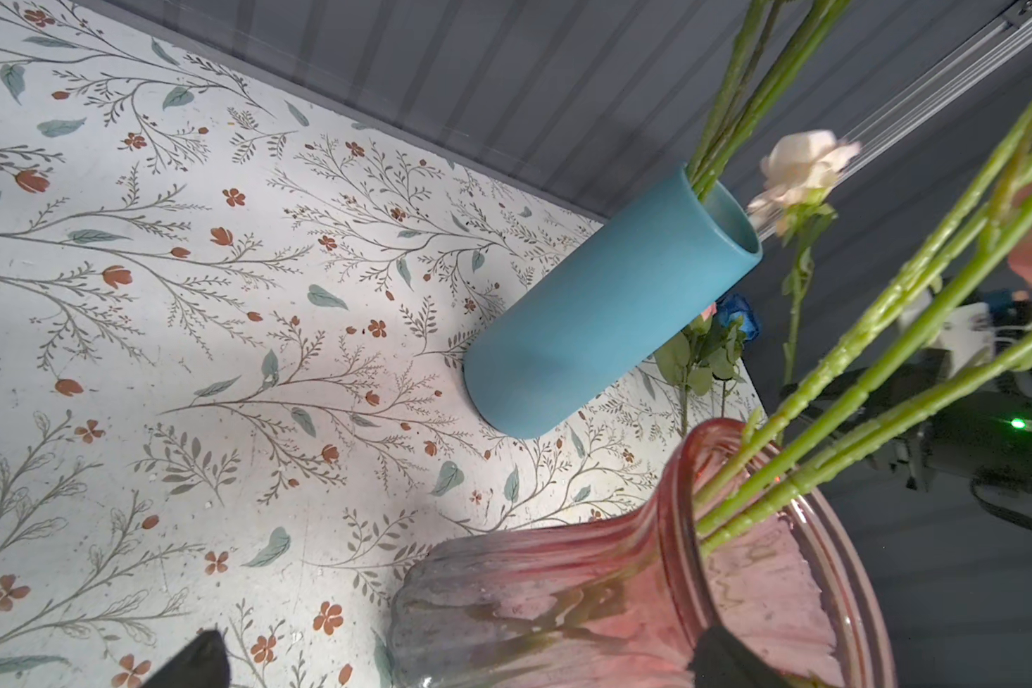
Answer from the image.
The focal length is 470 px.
Quick one: the blue vase @ (x=674, y=250) narrower than 20 cm? Yes or no?
yes
To get to the blue vase @ (x=674, y=250), does the pink vase @ (x=547, y=625) need to travel up or down in the frame?
up
Does the blue vase @ (x=674, y=250) need moving right or left to be centred horizontally in the frame?
left
